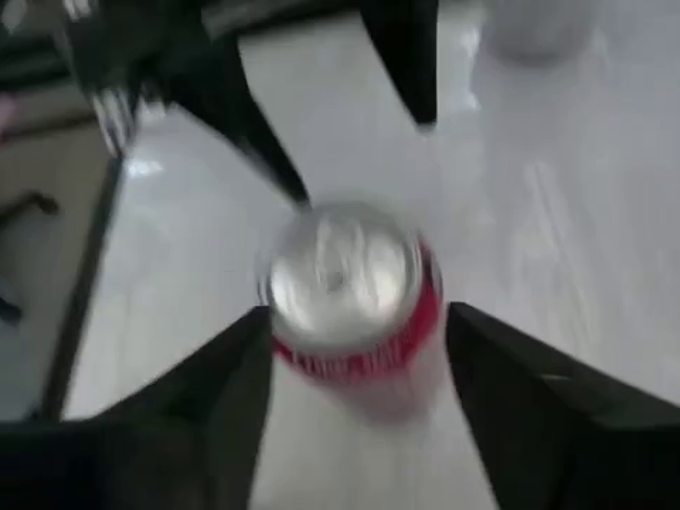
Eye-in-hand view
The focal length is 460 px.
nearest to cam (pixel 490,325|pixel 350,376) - pixel 490,325
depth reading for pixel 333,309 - 0.144m
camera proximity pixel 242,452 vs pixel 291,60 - pixel 242,452
